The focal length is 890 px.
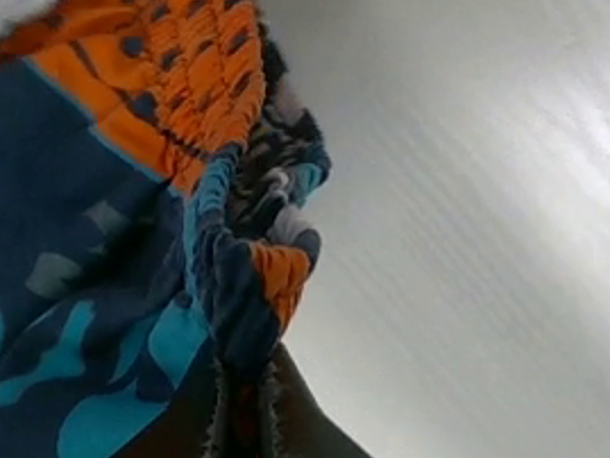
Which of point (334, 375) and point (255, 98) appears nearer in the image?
point (255, 98)

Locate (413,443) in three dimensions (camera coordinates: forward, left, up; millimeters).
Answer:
(293, -36, -70)

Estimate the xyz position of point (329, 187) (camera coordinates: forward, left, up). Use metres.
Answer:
(0.259, -0.007, 0.013)

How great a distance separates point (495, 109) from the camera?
0.235 meters

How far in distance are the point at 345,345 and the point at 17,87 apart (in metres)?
0.129

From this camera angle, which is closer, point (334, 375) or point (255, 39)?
point (255, 39)

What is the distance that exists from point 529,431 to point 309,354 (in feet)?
0.239

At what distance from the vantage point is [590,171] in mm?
234

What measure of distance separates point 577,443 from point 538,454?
0.50 inches

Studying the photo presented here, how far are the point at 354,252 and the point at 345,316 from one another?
0.023 metres

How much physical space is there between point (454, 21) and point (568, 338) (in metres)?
0.097

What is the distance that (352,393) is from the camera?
292 mm

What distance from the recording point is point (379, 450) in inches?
11.79

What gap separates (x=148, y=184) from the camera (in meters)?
0.206

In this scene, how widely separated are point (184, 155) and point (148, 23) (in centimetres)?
3.7

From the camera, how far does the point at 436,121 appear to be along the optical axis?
24.1 cm

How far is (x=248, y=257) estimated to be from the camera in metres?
0.142

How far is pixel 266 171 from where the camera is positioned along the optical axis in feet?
0.569

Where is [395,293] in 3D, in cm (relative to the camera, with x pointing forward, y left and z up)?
(26.9, -2.7, -1.9)

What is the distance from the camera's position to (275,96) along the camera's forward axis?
19.5cm
